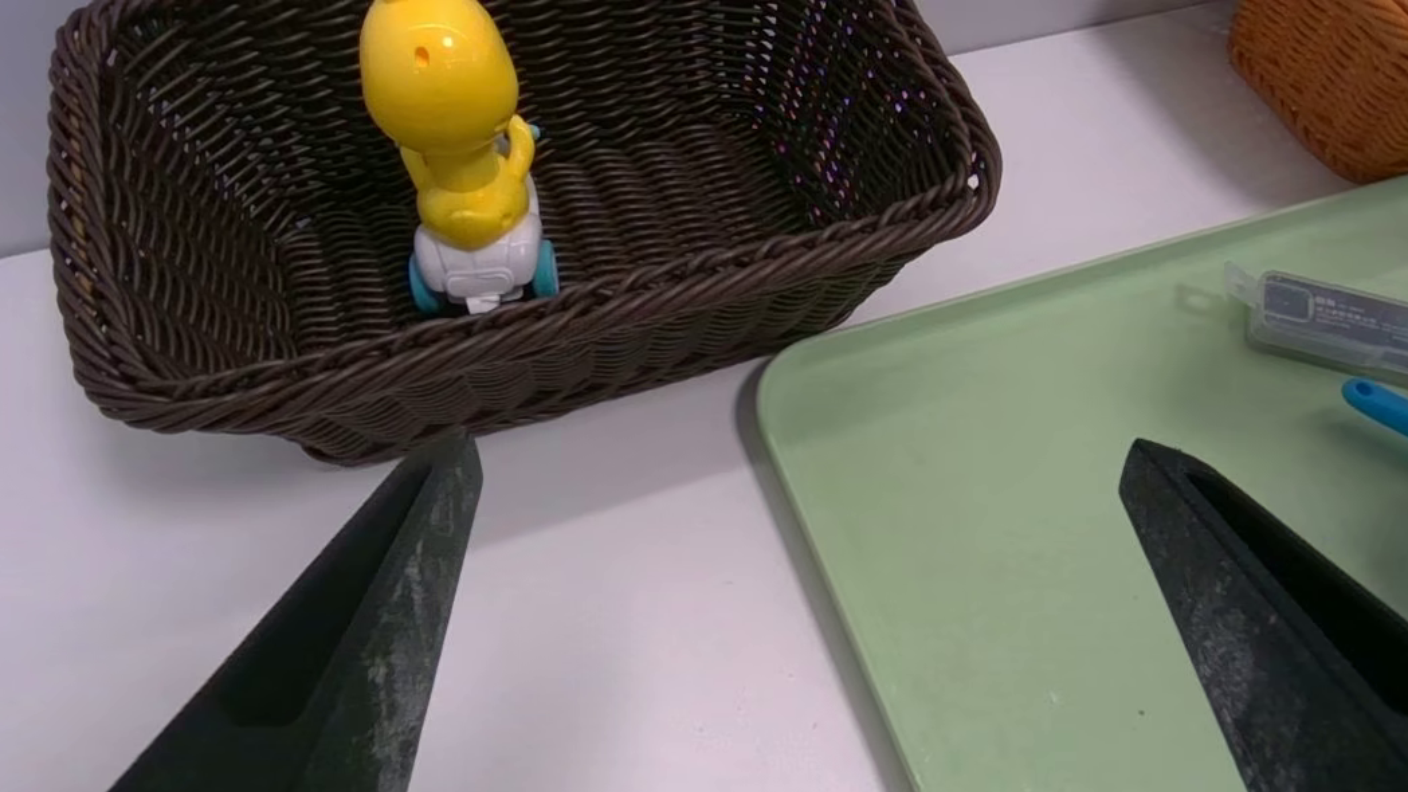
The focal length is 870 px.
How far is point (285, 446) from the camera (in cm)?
35.0
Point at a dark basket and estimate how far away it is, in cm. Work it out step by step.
Position in the image: (679, 287)
Opposite edges: (50, 233), (964, 233)
Size in the image = 964 − 50 = 914 px
Real size ≈ 29.0 cm
Depth = focal length × real size ÷ size in the image = 870 × 29.0 ÷ 914 = 27.6 cm
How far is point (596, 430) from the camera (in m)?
0.355
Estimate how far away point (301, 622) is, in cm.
8.2
